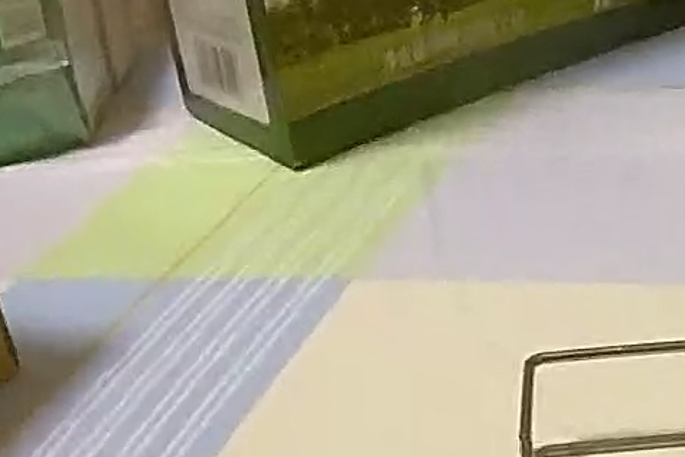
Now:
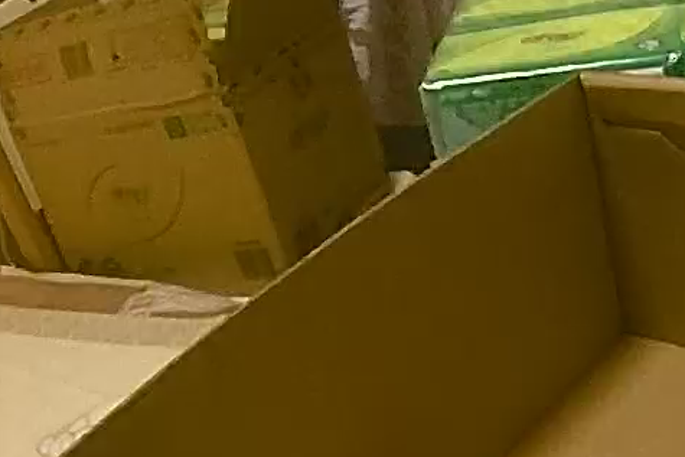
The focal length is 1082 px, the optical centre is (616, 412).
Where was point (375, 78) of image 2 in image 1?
out of view
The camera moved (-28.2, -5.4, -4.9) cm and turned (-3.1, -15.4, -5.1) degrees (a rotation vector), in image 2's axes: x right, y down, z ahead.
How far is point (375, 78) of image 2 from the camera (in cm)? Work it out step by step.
Same point in image 1: out of view, so can't triangulate
Depth ≈ 178.2 cm
